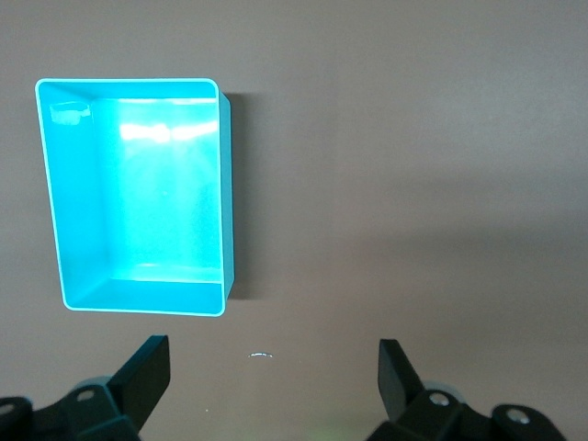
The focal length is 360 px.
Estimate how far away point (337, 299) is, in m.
0.598
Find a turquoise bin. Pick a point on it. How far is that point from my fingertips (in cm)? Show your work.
Where the fingertips would meet: at (274, 359), depth ≈ 16.4 cm
Turquoise bin: at (138, 149), depth ≈ 56.5 cm
Ahead = object depth − fingertip depth = 56.5 − 16.4 = 40.1 cm
Right of the fingertips ≈ -24.3 cm
Down from the fingertips ≈ -18.2 cm
Distance = √(ahead² + right² + down²) = √(40.1² + (-24.3)² + (-18.2)²) = 50.3 cm
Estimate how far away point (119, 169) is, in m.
0.573
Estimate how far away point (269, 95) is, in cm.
53.6
